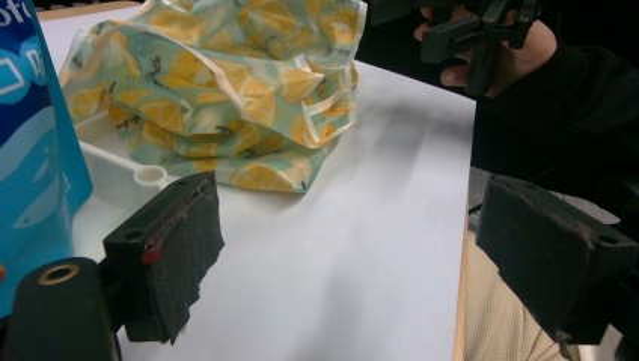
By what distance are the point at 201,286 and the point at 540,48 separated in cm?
32.7

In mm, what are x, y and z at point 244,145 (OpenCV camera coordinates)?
(-52, -25, 229)

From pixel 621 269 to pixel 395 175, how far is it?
220 millimetres

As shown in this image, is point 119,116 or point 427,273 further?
point 119,116

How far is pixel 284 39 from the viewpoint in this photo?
380 mm

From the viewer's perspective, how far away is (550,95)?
310mm

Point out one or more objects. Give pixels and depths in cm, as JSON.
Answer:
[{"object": "lemon bag", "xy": [226, 83], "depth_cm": 18.1}]

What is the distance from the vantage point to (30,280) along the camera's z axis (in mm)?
59

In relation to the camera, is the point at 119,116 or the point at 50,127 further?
the point at 119,116

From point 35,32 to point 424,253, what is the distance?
22.4 centimetres

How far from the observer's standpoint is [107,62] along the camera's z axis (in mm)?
190

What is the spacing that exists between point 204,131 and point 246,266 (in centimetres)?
9.3

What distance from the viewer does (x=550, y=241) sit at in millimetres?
73

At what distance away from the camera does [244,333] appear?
15.8 centimetres

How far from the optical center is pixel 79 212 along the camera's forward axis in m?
0.191

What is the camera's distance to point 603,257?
0.064m

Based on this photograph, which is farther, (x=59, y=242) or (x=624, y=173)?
(x=624, y=173)

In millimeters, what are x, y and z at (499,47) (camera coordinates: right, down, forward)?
(168, -125, 303)
